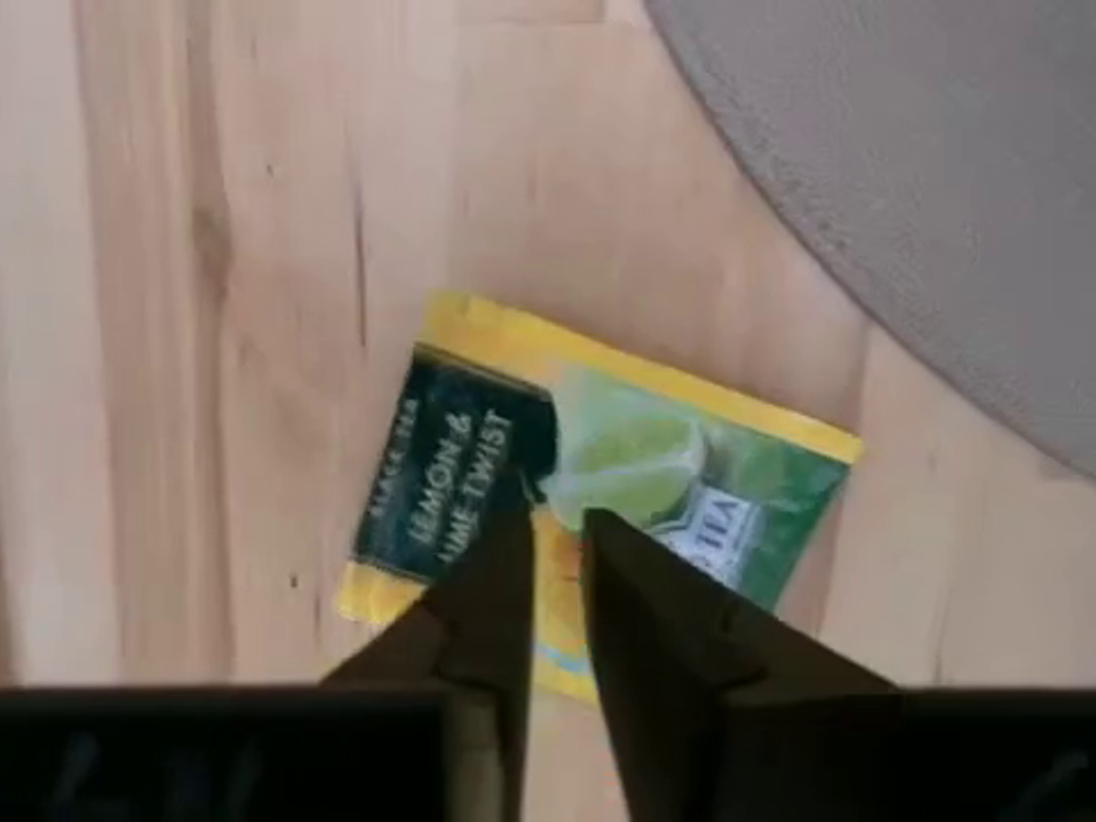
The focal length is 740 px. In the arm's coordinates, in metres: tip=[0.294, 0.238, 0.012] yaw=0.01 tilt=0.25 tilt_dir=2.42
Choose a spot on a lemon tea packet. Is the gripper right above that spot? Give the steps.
Lemon tea packet: at (544, 421)
Where the gripper would land: (573, 503)
Gap right in the image ≈ -0.006 m
Gap up in the image ≈ 0.015 m
Image right, in the arm's axes = (cos(yaw), sin(yaw)) = (cos(0.01), sin(0.01)) = (1.000, 0.010)
Image up, in the arm's axes = (-sin(yaw), cos(yaw)) = (-0.010, 1.000)
Move = gap right * image right + gap up * image up = -0.006 * (1.000, 0.010) + 0.015 * (-0.010, 1.000) = (-0.006, 0.015) m
Goal = tip + move = (0.294, 0.238) + (-0.006, 0.015) = (0.288, 0.253) m
Distance to move = sqrt((-0.006)^2 + 0.015^2) = 0.016 m
Lined up (within 0.02 m)? 0.016 < 0.02, so yes
